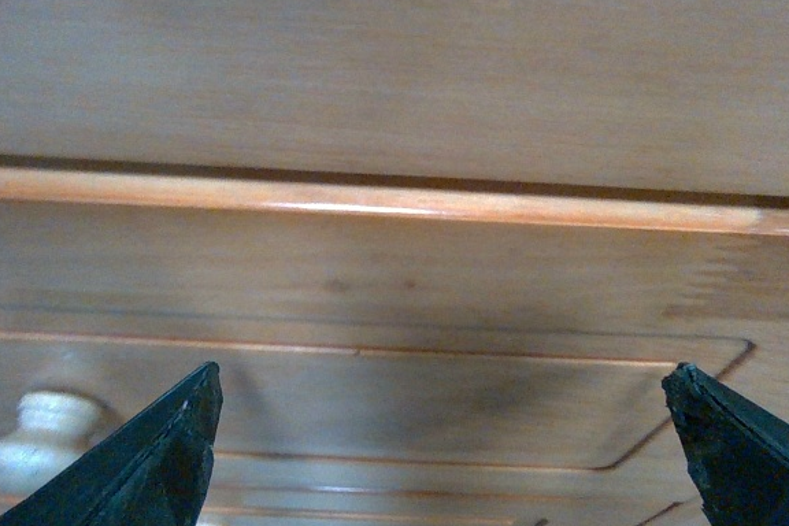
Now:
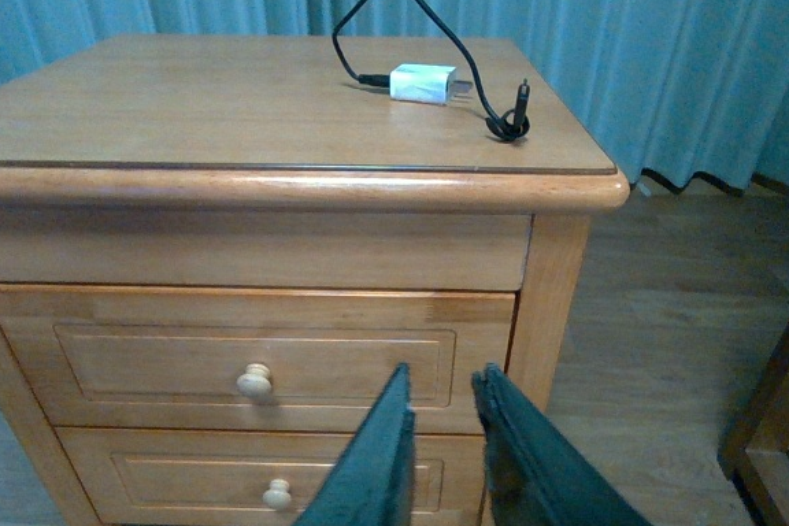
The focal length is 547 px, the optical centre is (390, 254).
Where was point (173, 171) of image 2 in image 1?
out of view
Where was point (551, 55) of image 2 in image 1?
out of view
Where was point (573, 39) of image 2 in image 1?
out of view
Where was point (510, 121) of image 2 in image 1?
out of view
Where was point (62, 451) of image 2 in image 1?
out of view
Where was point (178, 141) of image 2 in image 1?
out of view
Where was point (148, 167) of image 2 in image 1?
out of view
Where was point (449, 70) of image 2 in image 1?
out of view
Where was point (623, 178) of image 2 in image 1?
out of view
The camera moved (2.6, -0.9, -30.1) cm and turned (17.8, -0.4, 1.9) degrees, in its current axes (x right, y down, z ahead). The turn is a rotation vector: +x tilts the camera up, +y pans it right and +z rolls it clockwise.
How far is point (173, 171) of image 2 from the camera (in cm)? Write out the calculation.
Same point in image 1: out of view, so can't triangulate
Estimated depth ≈ 33.0 cm
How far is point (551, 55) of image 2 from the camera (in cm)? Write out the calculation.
Same point in image 1: out of view, so can't triangulate
Estimated depth ≈ 125.6 cm
